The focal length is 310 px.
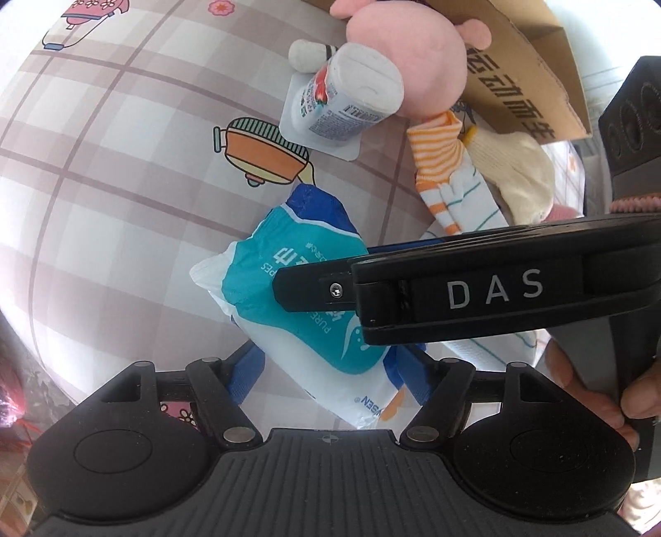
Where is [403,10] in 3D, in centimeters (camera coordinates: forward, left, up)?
(14.8, -4.6, 17.5)

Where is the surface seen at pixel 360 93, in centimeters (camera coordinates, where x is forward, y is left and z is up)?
(14.4, -1.4, 9.5)

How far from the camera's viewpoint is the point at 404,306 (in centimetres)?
7.5

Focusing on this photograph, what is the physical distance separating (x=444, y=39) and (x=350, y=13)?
6.8cm

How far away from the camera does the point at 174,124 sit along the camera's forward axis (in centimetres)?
15.1

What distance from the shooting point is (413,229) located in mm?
234

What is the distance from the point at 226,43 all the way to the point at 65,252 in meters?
0.167

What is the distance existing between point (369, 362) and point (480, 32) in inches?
9.54

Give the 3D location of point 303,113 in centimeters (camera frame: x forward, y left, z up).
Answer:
(17.4, 1.8, 9.9)

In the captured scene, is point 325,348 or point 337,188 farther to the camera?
point 337,188

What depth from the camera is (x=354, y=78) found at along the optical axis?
141 mm

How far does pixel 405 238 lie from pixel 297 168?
0.096 metres

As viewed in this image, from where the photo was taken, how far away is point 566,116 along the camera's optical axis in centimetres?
21.3

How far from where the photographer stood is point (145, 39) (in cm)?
13.4

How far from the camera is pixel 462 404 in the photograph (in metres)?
0.075

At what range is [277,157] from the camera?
182 millimetres

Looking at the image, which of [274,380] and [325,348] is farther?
[274,380]

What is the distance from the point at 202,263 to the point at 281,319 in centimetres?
4.8

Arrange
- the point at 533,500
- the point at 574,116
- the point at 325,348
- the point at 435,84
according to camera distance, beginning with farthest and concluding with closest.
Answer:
the point at 574,116
the point at 435,84
the point at 325,348
the point at 533,500

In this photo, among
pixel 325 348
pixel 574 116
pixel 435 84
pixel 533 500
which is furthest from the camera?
pixel 574 116

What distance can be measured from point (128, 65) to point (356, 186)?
0.590 ft

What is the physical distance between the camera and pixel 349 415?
13.7 centimetres
